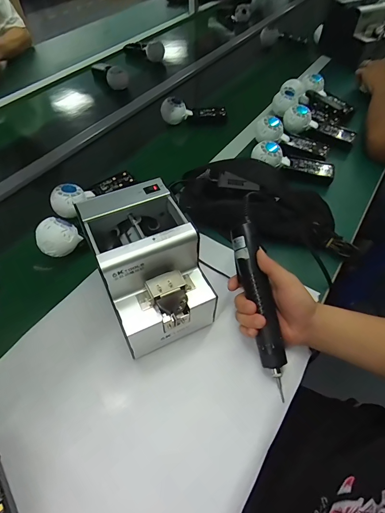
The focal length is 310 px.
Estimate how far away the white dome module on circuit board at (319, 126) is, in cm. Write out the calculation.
Opposite edges: (283, 115), (356, 133)
True size ≈ 18.4 cm
Apparent size = √((356 - 283)² + (133 - 115)²) = 75 px
Depth = focal length × true size / apparent size = 310 × 18.4 / 75 = 76.1 cm
